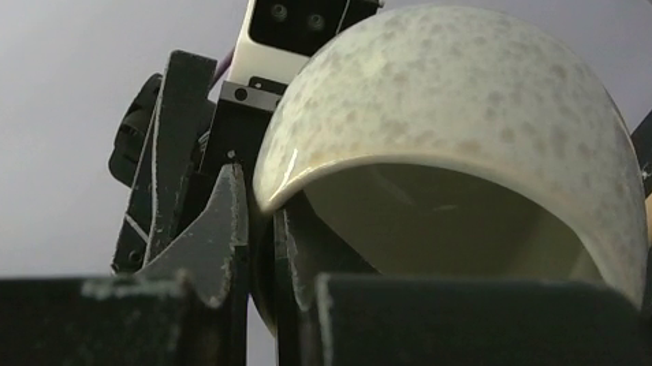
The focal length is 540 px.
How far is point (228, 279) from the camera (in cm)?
7.9
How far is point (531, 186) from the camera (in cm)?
10.1
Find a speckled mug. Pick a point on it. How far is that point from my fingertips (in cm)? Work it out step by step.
Where the fingertips would meet: at (264, 182), depth ≈ 14.9 cm
Speckled mug: at (449, 137), depth ≈ 10.3 cm
Forward = object depth - fingertip depth = 10.3 - 14.9 = -4.6 cm
Right of the fingertips ≈ 3.6 cm
Down from the fingertips ≈ -1.5 cm
Total distance = sqrt(forward^2 + right^2 + down^2) = sqrt((-4.6)^2 + 3.6^2 + (-1.5)^2) = 6.0 cm
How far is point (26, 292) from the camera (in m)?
0.034
